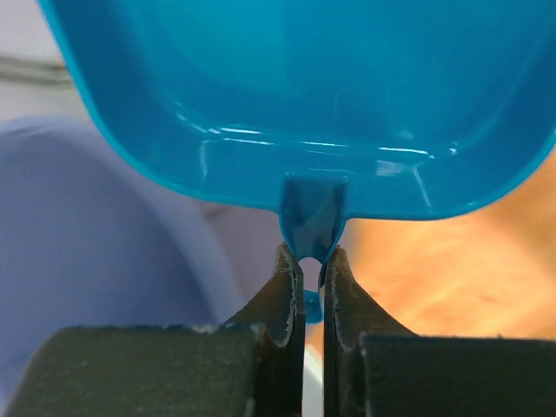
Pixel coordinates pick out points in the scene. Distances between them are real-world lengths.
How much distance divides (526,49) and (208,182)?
0.306 feet

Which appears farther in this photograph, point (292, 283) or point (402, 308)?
point (402, 308)

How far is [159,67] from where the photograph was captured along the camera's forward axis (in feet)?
0.357

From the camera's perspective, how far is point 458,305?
38.2 cm

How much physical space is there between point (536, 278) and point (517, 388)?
1.294 feet

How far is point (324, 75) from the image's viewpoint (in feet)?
0.348

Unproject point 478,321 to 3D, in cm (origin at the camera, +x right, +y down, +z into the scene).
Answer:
(21.3, 12.1, 37.5)

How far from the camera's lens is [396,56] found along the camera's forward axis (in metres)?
0.099

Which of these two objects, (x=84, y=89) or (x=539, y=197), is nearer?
(x=84, y=89)

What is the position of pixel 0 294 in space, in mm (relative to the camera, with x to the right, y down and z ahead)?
(-211, 66, 308)

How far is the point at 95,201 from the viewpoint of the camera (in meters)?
0.348

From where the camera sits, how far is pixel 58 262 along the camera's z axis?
33.5 centimetres

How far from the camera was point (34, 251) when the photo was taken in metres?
0.322

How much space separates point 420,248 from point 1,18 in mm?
598

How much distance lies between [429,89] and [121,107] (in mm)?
84

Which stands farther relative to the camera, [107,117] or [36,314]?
[36,314]

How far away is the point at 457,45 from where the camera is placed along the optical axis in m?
0.093
